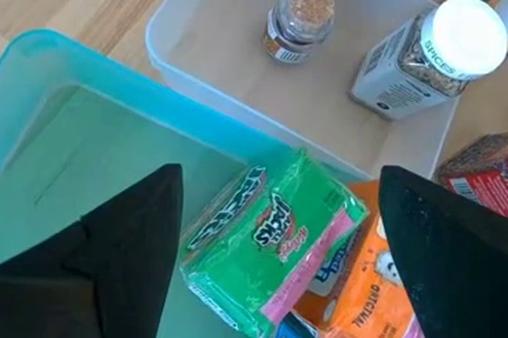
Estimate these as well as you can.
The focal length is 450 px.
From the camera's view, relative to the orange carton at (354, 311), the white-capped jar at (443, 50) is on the right.
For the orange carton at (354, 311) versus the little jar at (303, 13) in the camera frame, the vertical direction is down.
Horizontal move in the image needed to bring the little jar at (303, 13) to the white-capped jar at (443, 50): right.
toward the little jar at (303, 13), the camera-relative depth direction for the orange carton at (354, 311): farther
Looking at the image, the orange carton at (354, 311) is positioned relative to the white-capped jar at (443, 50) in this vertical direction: down.
